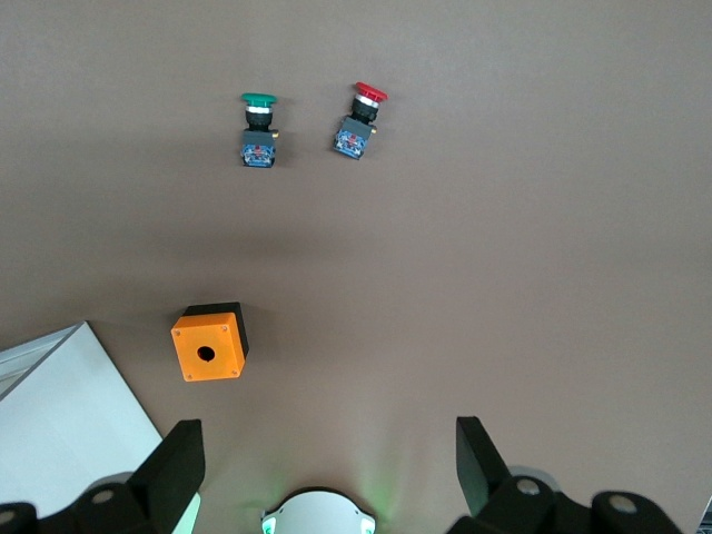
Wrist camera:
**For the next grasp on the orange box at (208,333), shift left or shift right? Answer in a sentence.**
Horizontally, the orange box at (208,333) is offset from the gripper to the left.

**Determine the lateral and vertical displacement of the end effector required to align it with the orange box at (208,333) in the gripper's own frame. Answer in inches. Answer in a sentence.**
To center the orange box at (208,333) on the tool axis, the gripper moves 6.7 inches left and 2.4 inches down.

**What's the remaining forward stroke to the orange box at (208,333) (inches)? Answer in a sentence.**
For the fingertips to be even with the orange box at (208,333), the arm must advance 14.1 inches.

